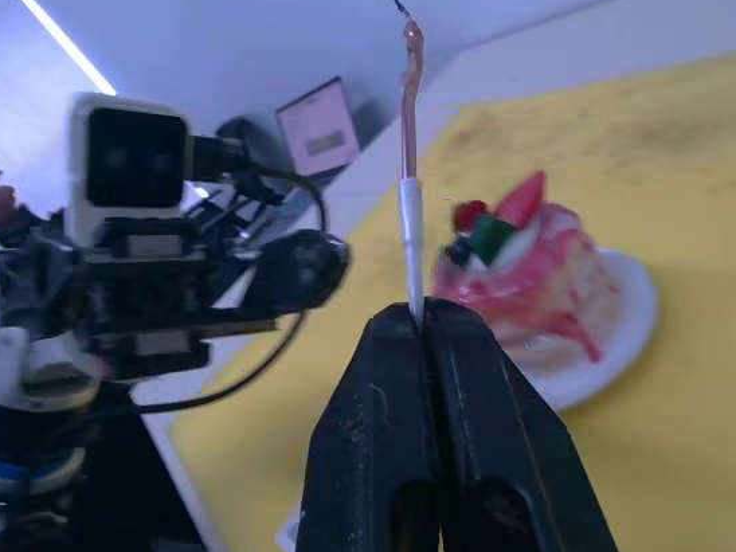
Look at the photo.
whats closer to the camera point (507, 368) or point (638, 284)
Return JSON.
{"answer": "point (507, 368)"}
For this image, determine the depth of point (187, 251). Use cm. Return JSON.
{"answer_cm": 21.3}
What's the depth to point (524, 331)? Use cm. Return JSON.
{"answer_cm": 25.2}
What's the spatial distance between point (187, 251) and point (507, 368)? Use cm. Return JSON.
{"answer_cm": 16.9}
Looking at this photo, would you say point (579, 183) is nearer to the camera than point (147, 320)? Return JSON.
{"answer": false}
